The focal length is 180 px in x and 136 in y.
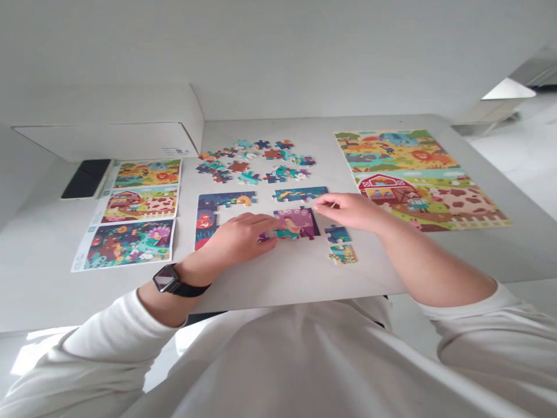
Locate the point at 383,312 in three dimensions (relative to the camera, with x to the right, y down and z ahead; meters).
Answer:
(0.271, 0.352, 0.461)

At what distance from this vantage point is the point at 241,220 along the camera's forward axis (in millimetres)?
313

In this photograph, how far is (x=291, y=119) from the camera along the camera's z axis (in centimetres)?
64.1

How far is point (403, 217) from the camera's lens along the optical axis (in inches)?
16.62

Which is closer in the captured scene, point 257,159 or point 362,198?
point 362,198

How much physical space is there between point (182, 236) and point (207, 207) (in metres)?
0.098

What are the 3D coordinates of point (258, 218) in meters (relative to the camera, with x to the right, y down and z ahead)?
(-0.035, 0.023, 0.321)

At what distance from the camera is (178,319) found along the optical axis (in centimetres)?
25.0

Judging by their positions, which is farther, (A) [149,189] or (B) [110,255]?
(A) [149,189]

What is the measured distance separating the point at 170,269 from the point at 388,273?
369 millimetres

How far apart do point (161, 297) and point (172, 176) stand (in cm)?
37.6

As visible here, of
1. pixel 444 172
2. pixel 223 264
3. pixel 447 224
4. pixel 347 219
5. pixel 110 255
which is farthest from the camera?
pixel 444 172

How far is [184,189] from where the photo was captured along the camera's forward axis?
1.478ft

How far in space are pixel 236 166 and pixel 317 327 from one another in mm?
498

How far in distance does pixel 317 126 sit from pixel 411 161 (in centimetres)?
32.2

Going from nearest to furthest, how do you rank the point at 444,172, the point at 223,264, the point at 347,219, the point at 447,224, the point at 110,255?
the point at 223,264, the point at 347,219, the point at 110,255, the point at 447,224, the point at 444,172

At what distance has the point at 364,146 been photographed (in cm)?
57.2

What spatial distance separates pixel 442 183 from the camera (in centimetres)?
50.1

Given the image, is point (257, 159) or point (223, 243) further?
point (257, 159)

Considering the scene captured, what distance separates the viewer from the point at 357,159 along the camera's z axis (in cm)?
53.7

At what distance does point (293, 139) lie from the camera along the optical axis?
22.75 inches

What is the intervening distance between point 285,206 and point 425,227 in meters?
0.324

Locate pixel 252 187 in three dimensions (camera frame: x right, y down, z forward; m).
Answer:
(-0.065, -0.071, 0.461)
